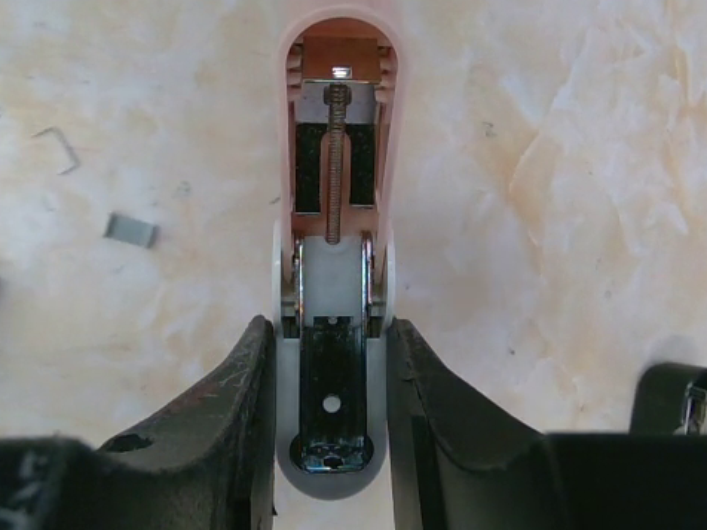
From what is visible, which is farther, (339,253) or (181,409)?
(339,253)

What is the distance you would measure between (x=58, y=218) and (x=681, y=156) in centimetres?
24.5

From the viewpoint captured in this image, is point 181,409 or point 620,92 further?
point 620,92

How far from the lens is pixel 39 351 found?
0.570 feet

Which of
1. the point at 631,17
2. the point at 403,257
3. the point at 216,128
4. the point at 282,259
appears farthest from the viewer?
the point at 631,17

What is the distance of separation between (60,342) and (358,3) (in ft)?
0.446

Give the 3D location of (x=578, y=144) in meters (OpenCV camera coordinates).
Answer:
(0.090, -0.048, 0.231)

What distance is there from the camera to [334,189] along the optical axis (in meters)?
0.121

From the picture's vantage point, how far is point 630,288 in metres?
0.248

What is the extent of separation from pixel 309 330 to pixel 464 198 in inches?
4.23

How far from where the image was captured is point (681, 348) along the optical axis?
0.262 meters

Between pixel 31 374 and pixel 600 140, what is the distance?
22.2cm

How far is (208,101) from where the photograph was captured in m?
0.182

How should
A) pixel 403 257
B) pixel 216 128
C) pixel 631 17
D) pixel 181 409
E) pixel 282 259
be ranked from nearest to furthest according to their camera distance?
pixel 181 409, pixel 282 259, pixel 216 128, pixel 403 257, pixel 631 17

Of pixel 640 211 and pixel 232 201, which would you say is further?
pixel 640 211

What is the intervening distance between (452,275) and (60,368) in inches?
5.33

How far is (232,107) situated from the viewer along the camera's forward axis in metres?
0.184

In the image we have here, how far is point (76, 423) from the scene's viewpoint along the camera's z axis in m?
0.180

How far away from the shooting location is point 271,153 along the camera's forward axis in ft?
0.624

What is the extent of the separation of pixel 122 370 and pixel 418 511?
131 millimetres

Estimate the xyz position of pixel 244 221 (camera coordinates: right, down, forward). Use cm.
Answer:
(-3.6, -1.4, 19.0)

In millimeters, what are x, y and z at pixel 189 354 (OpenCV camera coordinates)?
(-53, 29, 189)

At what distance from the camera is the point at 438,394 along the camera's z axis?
0.316ft
